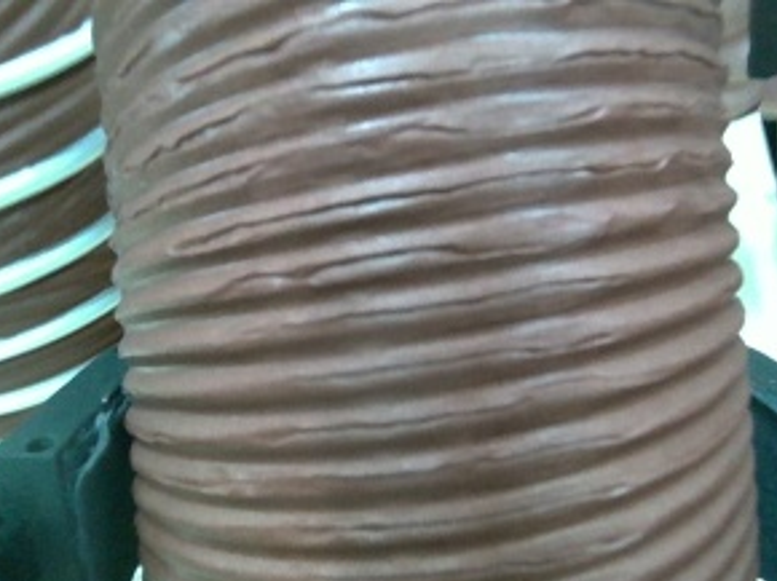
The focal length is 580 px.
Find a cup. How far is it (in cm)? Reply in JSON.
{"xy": [427, 333], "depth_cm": 5.2}
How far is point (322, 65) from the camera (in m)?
0.051
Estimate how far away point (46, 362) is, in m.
0.118
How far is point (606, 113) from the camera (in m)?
0.054
